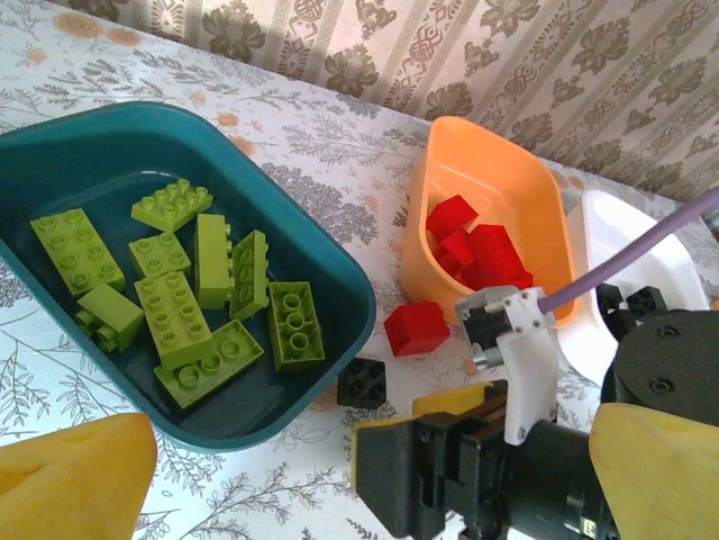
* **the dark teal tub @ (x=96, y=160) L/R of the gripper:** Left.
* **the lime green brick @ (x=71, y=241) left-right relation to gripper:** Left.
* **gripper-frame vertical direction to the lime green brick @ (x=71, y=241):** Down.
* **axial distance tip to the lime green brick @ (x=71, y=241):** 20 centimeters.
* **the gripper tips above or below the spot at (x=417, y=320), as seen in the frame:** Below.
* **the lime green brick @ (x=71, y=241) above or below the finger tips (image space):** Above.
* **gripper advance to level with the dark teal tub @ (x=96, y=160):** 25 centimeters.
